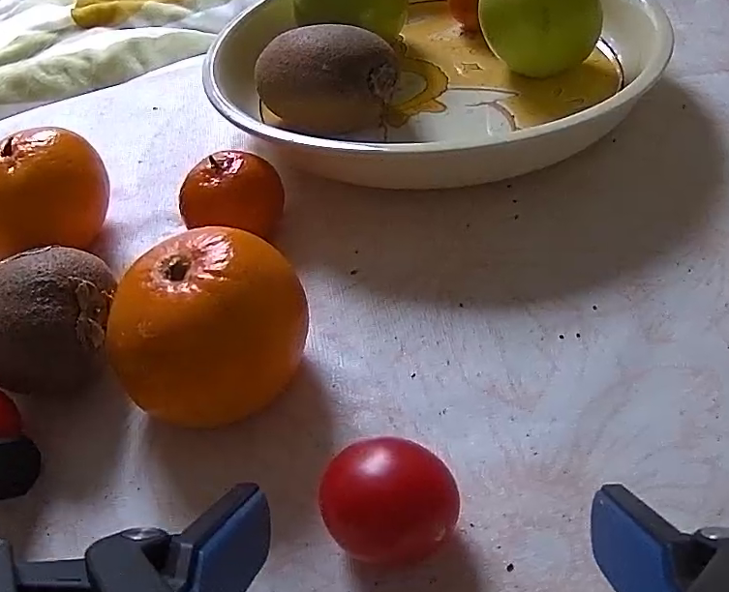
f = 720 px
- Estimate the camera's range to the point at (358, 235).
A) 259mm B) 143mm C) 848mm D) 469mm
- A
- Which is closer to the camera if you compare the point at (260, 369) and the point at (135, 147)?
A) the point at (135, 147) B) the point at (260, 369)
- B
- Compare the depth of the point at (498, 55) and the point at (388, 230); which is closer to the camera?
A) the point at (498, 55) B) the point at (388, 230)
- B
- Please compute the straight-line distance between the point at (358, 235) and the point at (388, 230).
- 11mm
- Is it the point at (434, 284) or the point at (276, 553) that's farther from the camera?
A) the point at (434, 284) B) the point at (276, 553)
- A
